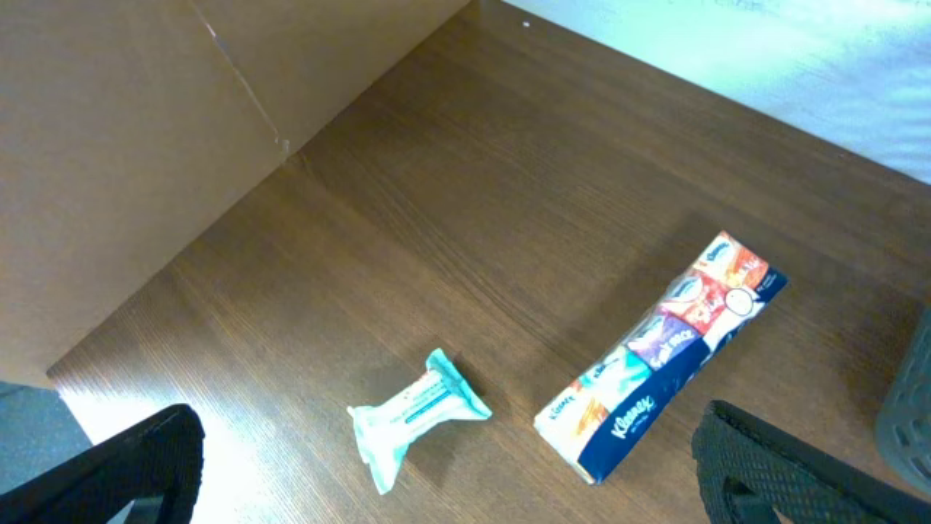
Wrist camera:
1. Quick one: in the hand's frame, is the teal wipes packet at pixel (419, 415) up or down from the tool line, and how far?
Shift 24.3 cm down.
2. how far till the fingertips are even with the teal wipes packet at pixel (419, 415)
I'd say 25.5 cm.
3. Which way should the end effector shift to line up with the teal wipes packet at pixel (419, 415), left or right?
Left!
